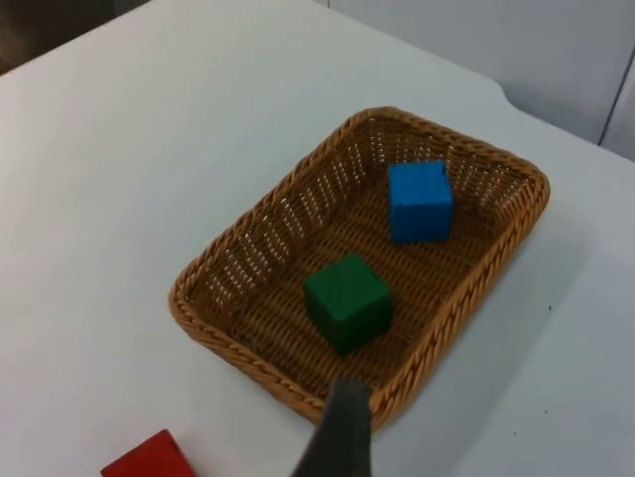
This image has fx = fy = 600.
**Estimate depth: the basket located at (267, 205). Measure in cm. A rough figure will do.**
51

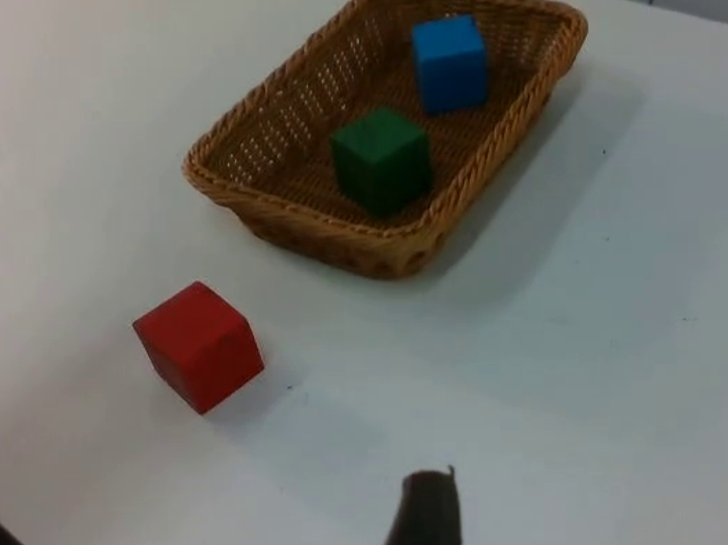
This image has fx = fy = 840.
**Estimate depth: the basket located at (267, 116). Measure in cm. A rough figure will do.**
62

